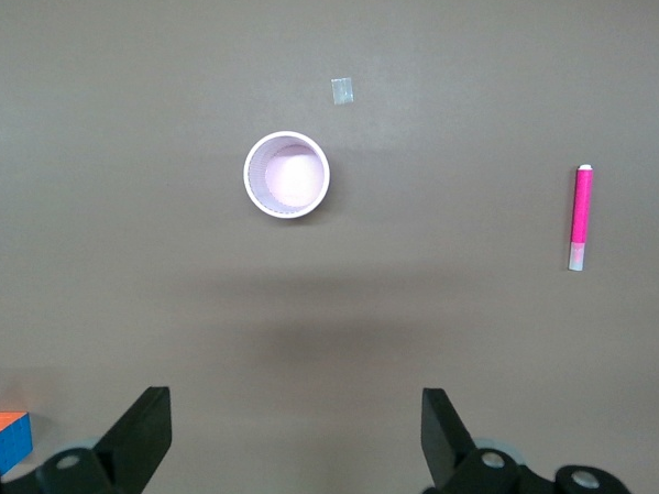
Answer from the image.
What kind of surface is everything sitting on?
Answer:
It's a plain, smooth grey surface.
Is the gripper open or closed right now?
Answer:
The gripper is open, with its two black fingers wide apart.
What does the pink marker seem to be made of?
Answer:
Plastic, by the look of it
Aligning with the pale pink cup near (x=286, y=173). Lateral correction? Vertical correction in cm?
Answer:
3.8 left, then 10.9 up
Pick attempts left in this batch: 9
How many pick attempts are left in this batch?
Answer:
There are 9 pick attempts left.
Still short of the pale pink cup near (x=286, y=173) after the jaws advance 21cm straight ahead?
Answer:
Yep
